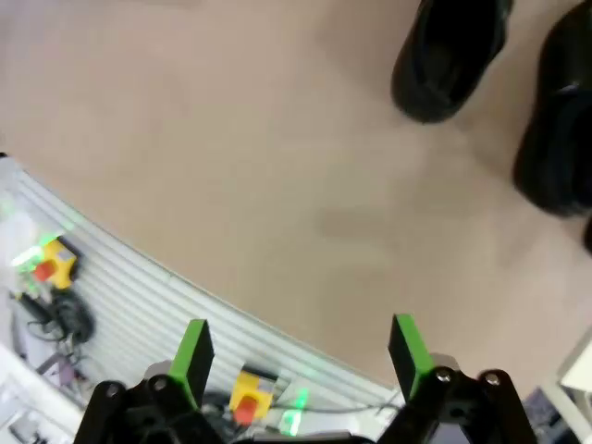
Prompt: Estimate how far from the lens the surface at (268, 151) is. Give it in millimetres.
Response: Looks like 346 mm.

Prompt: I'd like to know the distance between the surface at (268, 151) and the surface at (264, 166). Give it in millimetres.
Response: 18 mm or so.

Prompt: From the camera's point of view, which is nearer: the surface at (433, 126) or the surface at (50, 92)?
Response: The surface at (433, 126).

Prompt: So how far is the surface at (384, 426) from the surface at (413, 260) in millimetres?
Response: Around 448 mm.

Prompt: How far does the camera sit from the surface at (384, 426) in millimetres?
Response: The surface at (384, 426) sits about 594 mm away.

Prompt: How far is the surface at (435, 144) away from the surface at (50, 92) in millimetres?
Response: 518 mm or so.

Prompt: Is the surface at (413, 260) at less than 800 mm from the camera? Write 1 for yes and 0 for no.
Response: 1

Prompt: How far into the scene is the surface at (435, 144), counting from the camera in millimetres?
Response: 313 mm, roughly.

